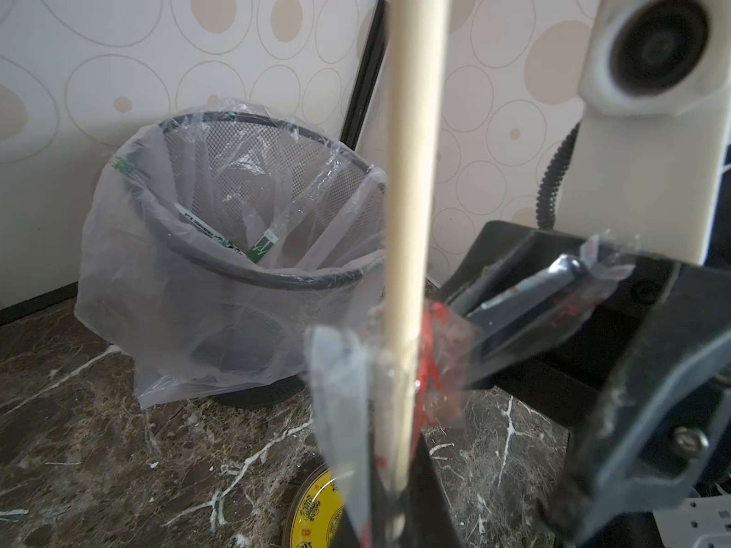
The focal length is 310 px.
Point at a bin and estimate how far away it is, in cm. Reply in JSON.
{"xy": [195, 323], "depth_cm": 23.0}
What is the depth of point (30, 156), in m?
0.328
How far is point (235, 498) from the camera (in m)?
0.340
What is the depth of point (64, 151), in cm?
34.8
